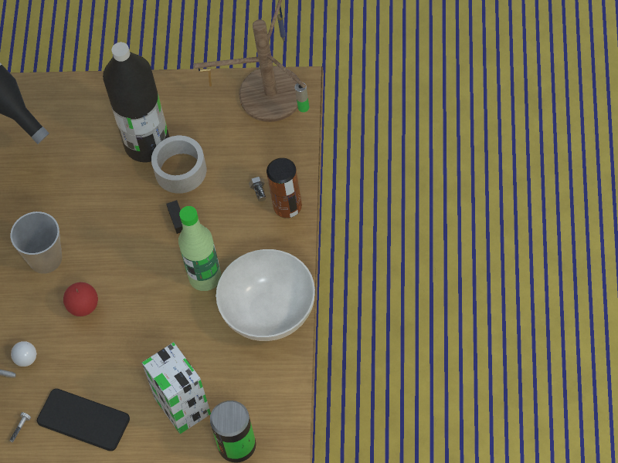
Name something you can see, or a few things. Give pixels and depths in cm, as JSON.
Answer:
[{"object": "bolt", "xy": [21, 424], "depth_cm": 342.8}, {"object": "bottle", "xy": [198, 251], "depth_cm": 341.8}]

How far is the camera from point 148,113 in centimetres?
355.4

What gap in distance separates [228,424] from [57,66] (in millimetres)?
1517

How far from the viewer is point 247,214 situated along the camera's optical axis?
3.613m

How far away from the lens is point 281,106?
12.158 ft

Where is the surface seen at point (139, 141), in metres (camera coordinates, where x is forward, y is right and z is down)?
(3.621, -0.313, -0.166)

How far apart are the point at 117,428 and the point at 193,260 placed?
32.2 centimetres

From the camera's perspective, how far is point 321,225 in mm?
4283

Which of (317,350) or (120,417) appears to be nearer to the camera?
(120,417)

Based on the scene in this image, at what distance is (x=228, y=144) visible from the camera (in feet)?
12.106

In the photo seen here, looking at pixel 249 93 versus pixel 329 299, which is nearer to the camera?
pixel 249 93

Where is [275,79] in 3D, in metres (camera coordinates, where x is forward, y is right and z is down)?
(3.688, -0.063, -0.285)

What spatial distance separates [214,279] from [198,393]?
26.7 cm

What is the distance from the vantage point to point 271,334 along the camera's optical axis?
11.401 feet

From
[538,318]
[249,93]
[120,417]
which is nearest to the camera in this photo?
[120,417]

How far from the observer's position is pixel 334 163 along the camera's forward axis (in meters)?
4.357

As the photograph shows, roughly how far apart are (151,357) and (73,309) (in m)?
0.250

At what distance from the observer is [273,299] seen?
3518 mm
